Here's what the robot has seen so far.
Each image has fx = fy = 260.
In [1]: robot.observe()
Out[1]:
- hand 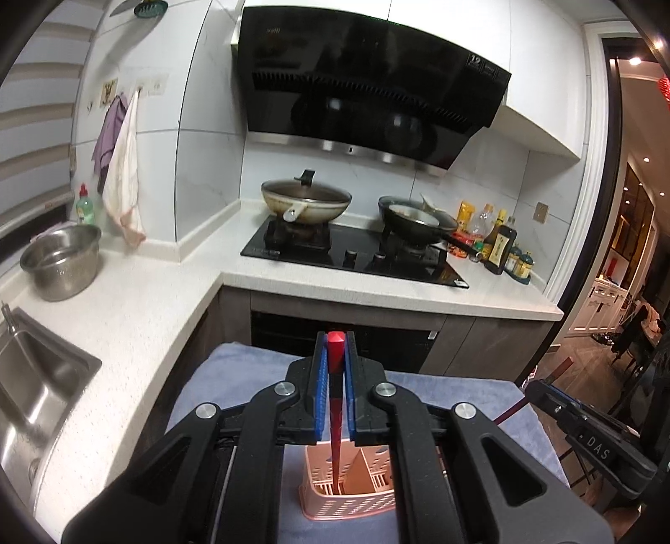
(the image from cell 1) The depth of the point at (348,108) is 83.2 centimetres.
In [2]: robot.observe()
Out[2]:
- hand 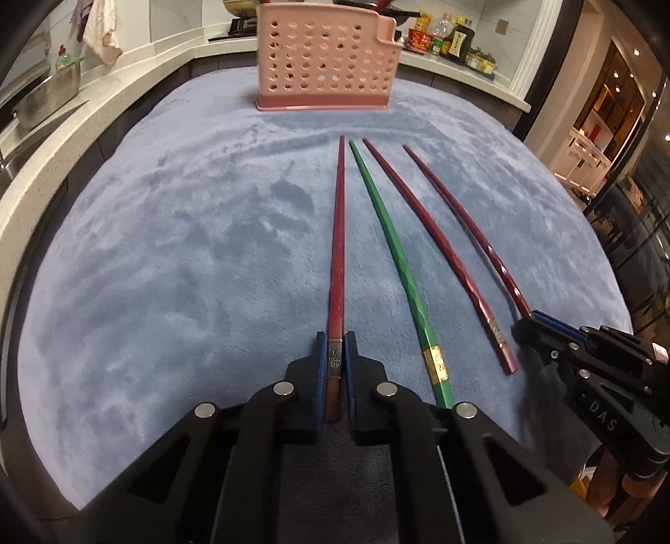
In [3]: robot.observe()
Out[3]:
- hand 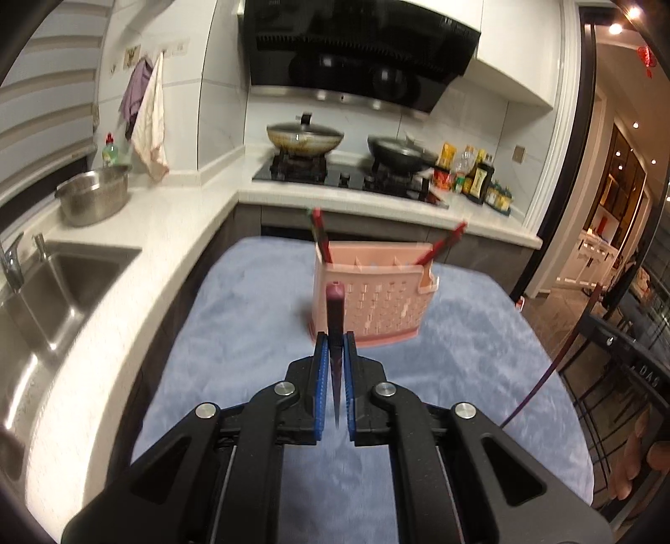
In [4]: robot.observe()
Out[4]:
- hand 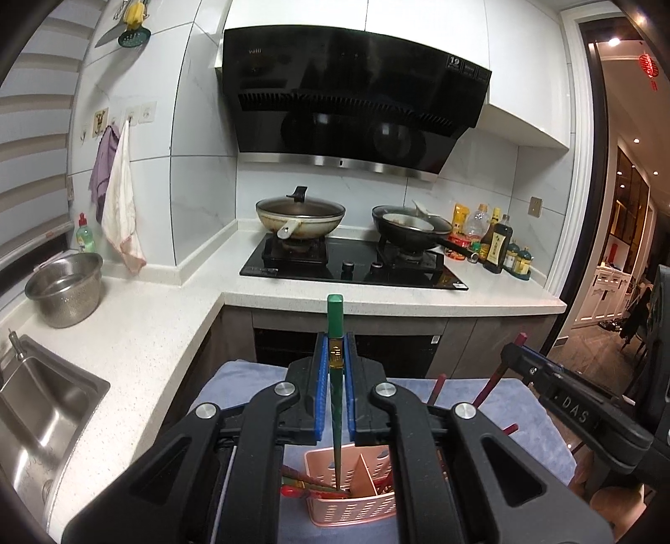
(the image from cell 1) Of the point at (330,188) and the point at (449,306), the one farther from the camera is the point at (330,188).
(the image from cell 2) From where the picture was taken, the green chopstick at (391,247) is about 16.6 centimetres away.
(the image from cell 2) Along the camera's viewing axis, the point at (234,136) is 22.2 centimetres out.
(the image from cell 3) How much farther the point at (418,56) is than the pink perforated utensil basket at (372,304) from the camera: 36.4 centimetres.
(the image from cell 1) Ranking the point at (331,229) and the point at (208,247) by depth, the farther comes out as the point at (331,229).
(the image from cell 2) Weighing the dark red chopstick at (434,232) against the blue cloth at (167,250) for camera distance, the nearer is the blue cloth.
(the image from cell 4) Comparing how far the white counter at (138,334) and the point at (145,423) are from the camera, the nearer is the point at (145,423).
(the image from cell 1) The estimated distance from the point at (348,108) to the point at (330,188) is 33.3 centimetres.
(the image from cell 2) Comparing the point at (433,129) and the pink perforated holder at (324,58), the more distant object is the point at (433,129).
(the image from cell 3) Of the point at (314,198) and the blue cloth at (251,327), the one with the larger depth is the point at (314,198).
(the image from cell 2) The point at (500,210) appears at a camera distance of 21.3 centimetres.
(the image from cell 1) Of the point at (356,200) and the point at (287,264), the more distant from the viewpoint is the point at (356,200).
